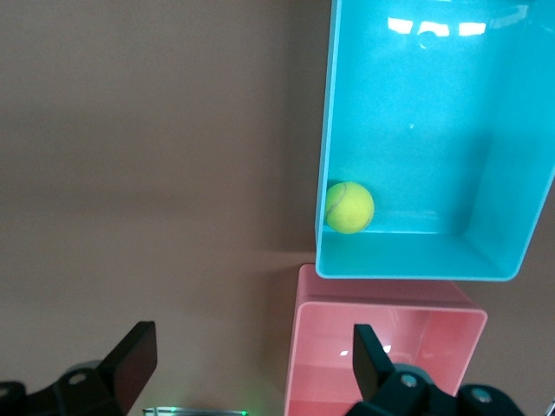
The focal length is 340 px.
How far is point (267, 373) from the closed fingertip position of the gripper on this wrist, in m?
0.480

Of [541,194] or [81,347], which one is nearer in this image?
[541,194]

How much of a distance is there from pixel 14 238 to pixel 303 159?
1.384ft

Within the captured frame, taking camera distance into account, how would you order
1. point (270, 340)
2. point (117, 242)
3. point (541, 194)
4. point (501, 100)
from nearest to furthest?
point (541, 194)
point (501, 100)
point (117, 242)
point (270, 340)

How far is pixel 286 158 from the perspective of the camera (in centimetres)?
43.1

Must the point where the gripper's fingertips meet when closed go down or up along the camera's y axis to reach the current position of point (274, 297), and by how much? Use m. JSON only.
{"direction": "down", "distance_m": 0.077}

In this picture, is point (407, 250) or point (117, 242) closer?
point (407, 250)

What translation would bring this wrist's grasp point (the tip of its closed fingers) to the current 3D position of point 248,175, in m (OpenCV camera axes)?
(-0.030, -0.104, 0.275)

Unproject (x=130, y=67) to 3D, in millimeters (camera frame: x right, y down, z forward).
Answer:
(-172, -164, 384)

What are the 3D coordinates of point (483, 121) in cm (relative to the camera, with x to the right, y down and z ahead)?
(25.4, -10.9, 41.5)

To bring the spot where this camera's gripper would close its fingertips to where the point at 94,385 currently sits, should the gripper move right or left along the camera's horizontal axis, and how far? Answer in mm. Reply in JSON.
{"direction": "left", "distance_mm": 47}

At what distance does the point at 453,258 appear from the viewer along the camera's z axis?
1.386 ft

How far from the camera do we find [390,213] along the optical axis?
1.526 ft

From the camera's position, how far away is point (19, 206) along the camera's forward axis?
452mm

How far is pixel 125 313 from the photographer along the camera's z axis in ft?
1.730

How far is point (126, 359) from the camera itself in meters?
0.120

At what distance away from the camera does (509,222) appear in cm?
39.3

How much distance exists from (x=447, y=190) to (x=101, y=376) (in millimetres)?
450

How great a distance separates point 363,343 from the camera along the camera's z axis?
12.9 centimetres

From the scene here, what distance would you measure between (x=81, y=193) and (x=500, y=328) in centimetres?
67.6

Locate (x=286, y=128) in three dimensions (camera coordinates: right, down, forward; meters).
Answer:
(0.009, -0.100, 0.415)

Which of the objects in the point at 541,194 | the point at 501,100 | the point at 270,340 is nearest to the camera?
the point at 541,194

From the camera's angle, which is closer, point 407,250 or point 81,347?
point 407,250

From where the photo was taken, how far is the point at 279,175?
0.440m

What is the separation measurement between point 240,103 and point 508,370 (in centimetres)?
63.9

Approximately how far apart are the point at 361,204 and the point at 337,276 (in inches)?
3.52

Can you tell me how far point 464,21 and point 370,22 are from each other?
0.105 meters
